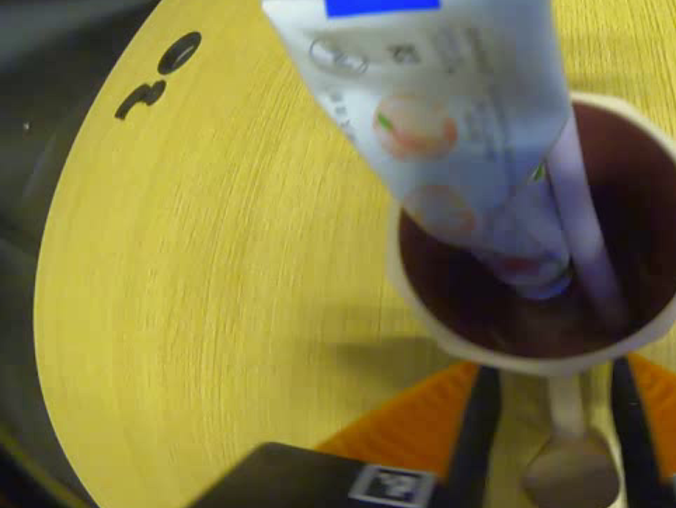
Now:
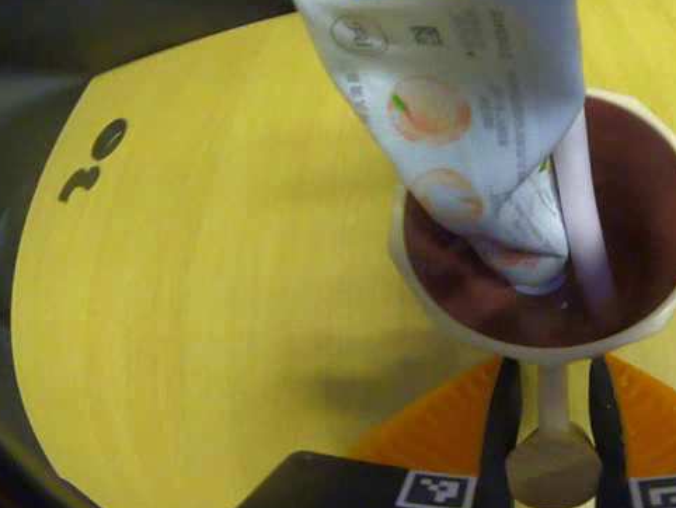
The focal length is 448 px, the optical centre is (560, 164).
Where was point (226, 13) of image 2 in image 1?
out of view
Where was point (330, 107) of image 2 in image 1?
hidden
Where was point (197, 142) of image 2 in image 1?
[282, 59]
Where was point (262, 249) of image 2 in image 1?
[353, 173]
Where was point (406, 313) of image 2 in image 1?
hidden
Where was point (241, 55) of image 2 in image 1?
out of view
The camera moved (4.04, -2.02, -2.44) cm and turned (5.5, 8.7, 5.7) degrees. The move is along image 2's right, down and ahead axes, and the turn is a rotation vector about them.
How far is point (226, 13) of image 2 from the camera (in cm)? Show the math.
In image 1: out of view, so can't triangulate
Depth ≈ 31.6 cm
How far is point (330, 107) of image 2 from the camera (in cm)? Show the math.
In image 1: hidden, so can't triangulate
Depth ≈ 29.7 cm
